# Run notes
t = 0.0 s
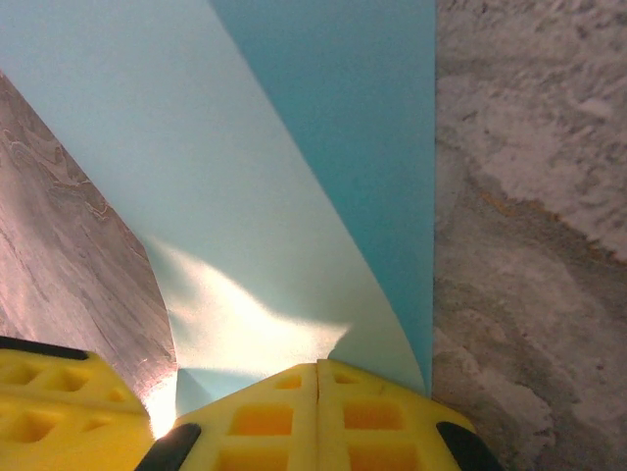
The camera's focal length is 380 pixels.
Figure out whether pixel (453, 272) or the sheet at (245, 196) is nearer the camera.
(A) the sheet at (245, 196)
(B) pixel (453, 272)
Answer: B
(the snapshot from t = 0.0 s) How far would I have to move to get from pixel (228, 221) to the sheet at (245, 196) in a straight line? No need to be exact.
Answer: 10 millimeters
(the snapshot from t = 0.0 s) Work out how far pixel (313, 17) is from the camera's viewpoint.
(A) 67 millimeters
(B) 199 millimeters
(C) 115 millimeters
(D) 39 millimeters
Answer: A
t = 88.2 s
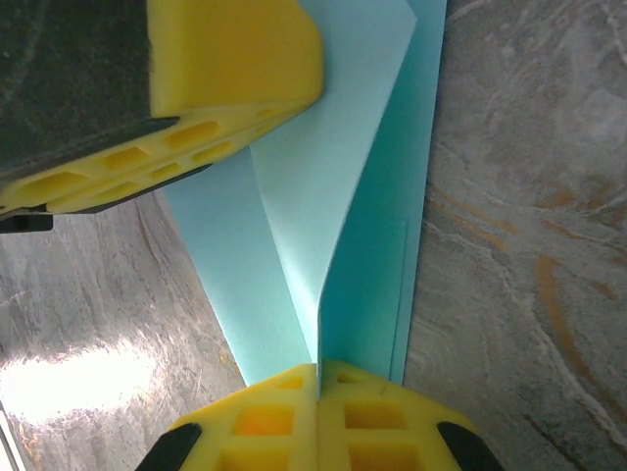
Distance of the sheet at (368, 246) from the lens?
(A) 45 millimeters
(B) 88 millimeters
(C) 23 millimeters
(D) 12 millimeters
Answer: B
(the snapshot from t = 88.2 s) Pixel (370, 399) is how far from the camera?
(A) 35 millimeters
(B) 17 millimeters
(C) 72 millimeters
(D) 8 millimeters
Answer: C
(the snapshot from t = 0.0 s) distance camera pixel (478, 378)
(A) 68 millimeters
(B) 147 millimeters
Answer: A
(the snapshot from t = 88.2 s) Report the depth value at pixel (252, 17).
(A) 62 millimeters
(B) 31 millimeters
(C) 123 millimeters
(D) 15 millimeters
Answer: A
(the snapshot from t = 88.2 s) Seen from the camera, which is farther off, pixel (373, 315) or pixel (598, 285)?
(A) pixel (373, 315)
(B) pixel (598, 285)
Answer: A
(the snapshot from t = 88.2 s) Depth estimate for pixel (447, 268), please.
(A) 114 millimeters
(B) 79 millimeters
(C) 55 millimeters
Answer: B
